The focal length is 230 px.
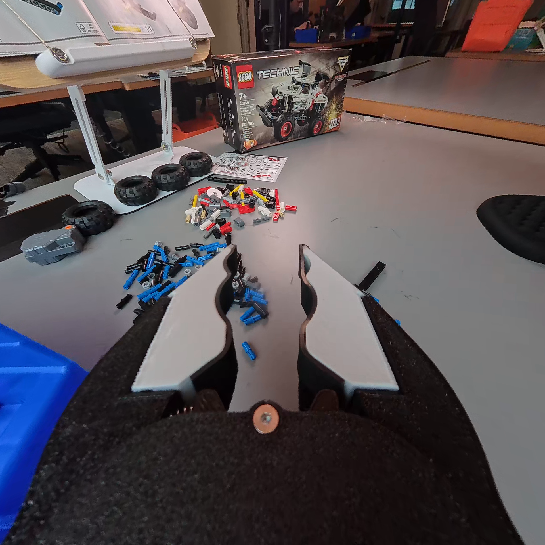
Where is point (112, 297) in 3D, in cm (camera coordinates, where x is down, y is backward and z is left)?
(2.5, -22.9, 16.1)

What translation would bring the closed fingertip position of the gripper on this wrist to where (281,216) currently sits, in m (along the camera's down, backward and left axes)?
(-0.064, -0.164, -0.012)

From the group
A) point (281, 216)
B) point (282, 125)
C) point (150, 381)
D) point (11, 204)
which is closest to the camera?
point (150, 381)

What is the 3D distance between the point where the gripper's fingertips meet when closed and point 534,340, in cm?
23.3

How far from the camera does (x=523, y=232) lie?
0.26 m

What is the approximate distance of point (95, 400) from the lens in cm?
5.9

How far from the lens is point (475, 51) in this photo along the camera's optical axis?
186.9cm

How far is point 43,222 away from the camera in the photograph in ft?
1.04

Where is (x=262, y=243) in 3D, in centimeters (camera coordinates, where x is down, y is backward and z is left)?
(-3.6, -28.2, 1.2)

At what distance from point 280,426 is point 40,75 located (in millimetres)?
370

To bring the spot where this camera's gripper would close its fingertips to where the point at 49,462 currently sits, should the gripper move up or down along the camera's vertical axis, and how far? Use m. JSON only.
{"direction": "down", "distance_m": 0.054}

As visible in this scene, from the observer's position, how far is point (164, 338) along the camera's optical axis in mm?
75

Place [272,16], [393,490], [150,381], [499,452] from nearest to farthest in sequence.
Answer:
[393,490], [150,381], [499,452], [272,16]

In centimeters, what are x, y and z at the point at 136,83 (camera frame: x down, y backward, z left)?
(-107.5, -129.9, 77.1)

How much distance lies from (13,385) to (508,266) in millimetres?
433

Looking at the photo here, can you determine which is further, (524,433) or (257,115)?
(257,115)

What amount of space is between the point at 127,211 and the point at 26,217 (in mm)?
144

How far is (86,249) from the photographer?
27.8cm

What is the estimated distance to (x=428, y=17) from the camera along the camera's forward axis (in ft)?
7.33

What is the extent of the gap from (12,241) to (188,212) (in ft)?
0.72

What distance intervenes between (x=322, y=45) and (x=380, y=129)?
2.73 meters

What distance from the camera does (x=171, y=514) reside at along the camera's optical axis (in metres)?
0.04

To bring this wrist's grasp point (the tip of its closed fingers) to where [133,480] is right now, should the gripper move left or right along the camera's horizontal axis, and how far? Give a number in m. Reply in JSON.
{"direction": "left", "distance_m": 0.026}

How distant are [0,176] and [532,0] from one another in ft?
14.12

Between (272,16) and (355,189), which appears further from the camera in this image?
(272,16)

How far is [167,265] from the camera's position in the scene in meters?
0.25
